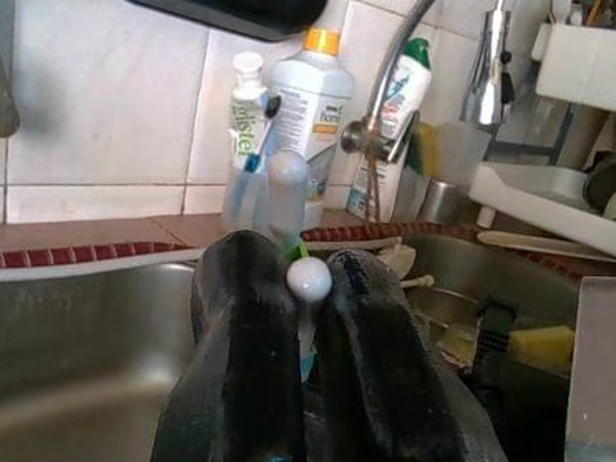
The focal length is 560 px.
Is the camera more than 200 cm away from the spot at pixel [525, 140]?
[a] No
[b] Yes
[a]
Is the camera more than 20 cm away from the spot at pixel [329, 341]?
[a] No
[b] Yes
[a]
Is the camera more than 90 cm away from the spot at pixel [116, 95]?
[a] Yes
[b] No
[b]
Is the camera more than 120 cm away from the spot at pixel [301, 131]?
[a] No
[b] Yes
[a]
